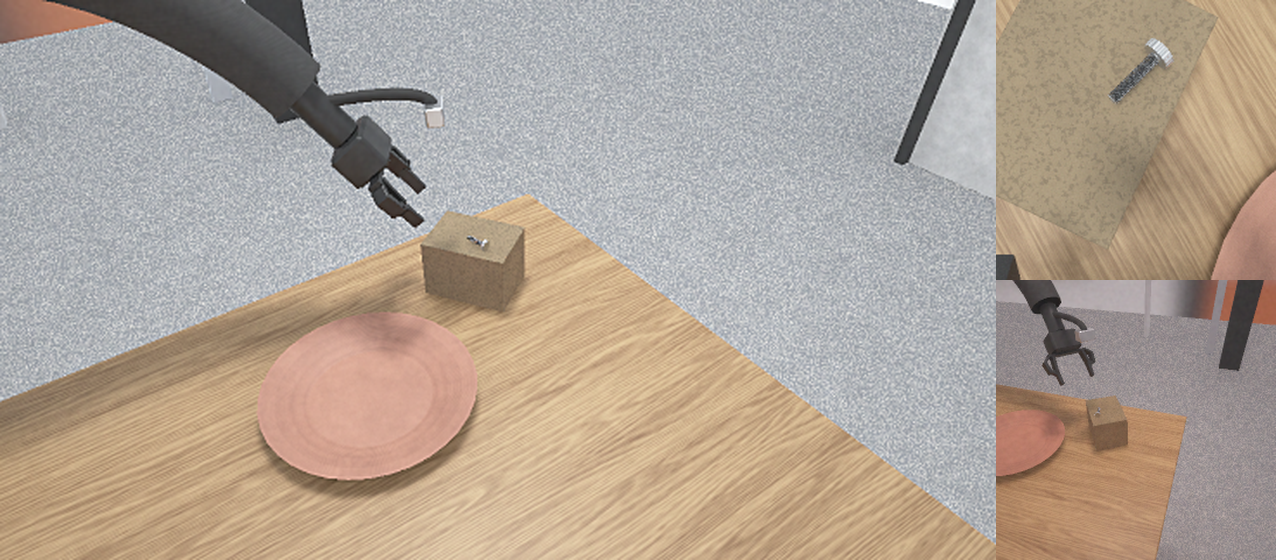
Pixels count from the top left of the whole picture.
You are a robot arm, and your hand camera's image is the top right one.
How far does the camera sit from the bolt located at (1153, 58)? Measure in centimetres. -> 17.0
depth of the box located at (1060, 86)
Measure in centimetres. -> 17.4
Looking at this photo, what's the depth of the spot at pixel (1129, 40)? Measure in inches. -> 7.0
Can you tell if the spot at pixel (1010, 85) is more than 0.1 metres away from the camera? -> yes
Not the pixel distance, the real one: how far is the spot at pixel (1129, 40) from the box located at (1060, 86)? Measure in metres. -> 0.039
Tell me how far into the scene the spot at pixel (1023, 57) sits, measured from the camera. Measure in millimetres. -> 174
